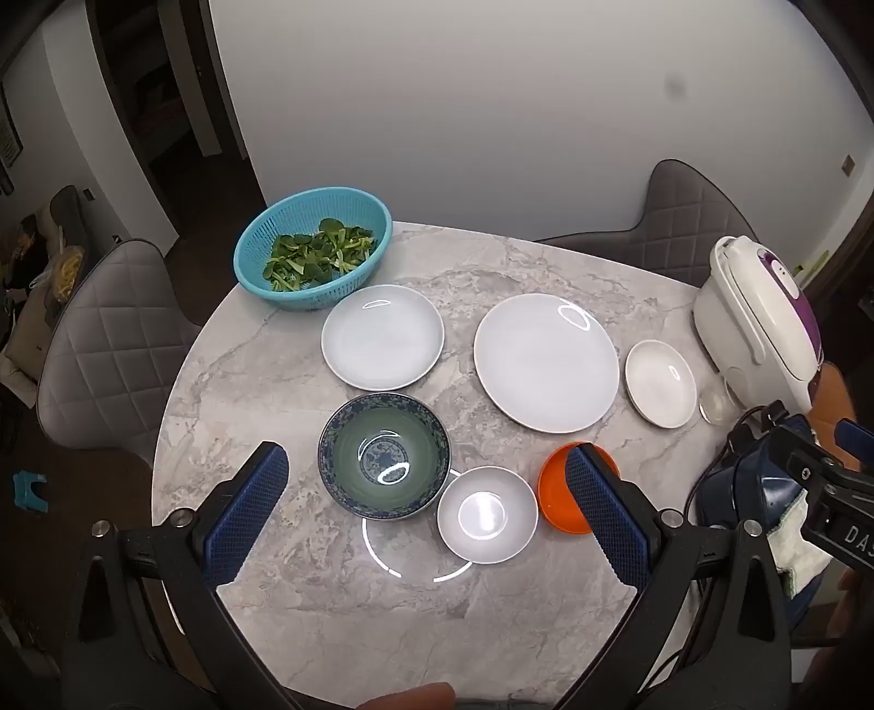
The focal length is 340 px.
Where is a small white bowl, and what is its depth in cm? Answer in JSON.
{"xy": [487, 514], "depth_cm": 37.7}
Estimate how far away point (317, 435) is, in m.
0.424
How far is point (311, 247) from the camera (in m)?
0.547
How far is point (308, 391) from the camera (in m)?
0.454
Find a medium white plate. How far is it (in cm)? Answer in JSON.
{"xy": [383, 336], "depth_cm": 49.8}
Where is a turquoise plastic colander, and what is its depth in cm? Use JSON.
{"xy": [312, 246], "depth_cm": 54.7}
